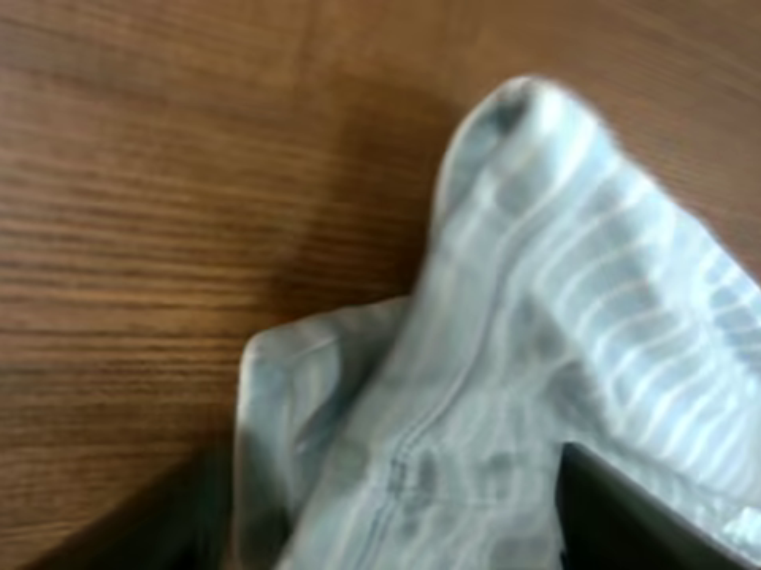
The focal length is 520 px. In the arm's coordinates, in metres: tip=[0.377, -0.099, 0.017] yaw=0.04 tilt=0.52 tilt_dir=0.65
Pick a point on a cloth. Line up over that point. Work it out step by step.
Cloth: at (554, 317)
Going straight down, the gripper lands at: (340, 412)
Offset right in the picture: about 0.059 m
Offset up in the picture: about 0.019 m
Picture right, in the arm's axes = (cos(yaw), sin(yaw)) = (cos(0.04), sin(0.04)) = (0.999, 0.040)
Picture up, in the arm's axes = (-sin(yaw), cos(yaw)) = (-0.040, 0.999)
Move = offset right * picture right + offset up * picture up = 0.059 * (0.999, 0.040) + 0.019 * (-0.040, 0.999) = (0.058, 0.021) m
Goal = tip + move = (0.377, -0.099) + (0.058, 0.021) = (0.435, -0.078) m
Length of the move = sqrt(0.058^2 + 0.021^2) = 0.062 m
Lined up to begin with (within 0.02 m)? 0.062 >= 0.02, so no
